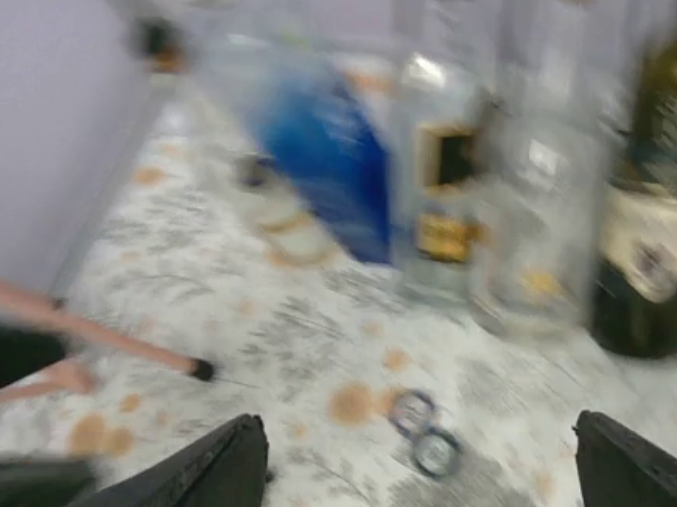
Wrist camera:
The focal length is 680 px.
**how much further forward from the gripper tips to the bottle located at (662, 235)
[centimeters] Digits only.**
24.3

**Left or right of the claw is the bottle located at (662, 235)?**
right

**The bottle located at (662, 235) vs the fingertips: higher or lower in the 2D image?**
higher

